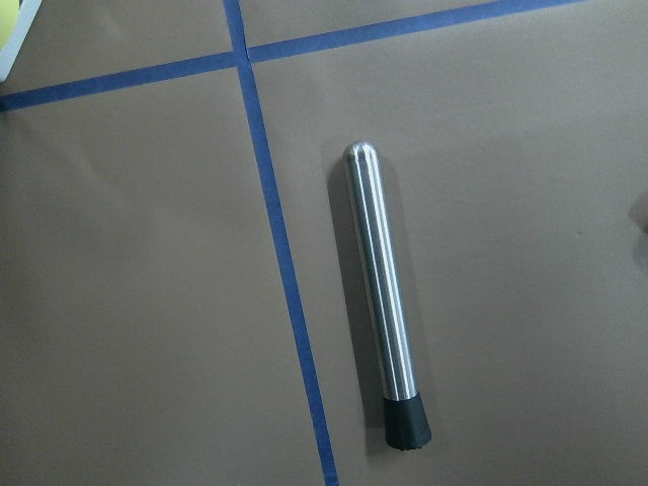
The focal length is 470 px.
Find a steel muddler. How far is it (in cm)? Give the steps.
Location: (386, 305)
Edges: (352, 145), (411, 449)
Size in the image = √((411 - 352)² + (449 - 145)²) = 310 px
Physical size ≈ 20.8 cm
Depth = focal length × physical size / size in the image = 470 × 20.8 / 310 = 31.5 cm
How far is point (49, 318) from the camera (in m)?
0.320
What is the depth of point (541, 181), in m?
0.324
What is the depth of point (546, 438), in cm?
35.0
